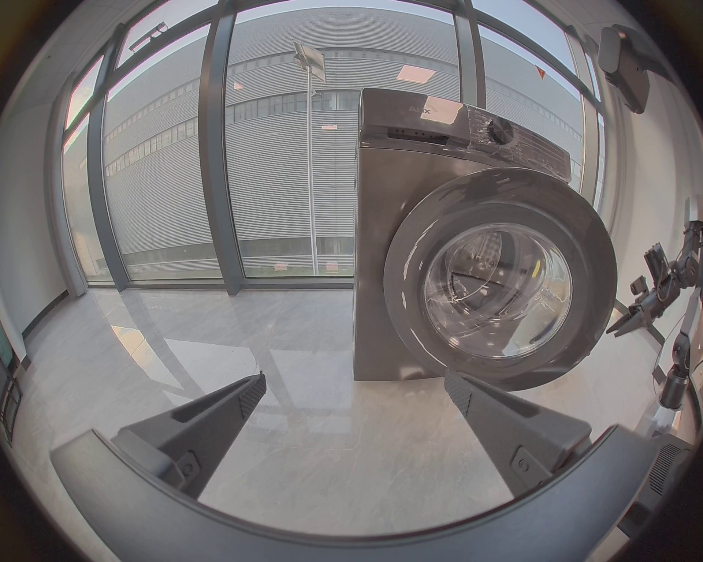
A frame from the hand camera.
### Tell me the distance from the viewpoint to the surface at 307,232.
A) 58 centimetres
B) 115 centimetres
B

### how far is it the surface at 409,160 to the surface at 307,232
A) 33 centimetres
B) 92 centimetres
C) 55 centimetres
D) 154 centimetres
B

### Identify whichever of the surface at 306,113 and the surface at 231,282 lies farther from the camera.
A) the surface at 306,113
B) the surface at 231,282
B

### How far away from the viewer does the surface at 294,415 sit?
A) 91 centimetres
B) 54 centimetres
B

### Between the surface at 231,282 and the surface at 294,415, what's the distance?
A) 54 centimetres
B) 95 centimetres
B

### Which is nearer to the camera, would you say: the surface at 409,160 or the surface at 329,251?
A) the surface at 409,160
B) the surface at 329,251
A

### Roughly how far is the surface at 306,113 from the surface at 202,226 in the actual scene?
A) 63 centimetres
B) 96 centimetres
B

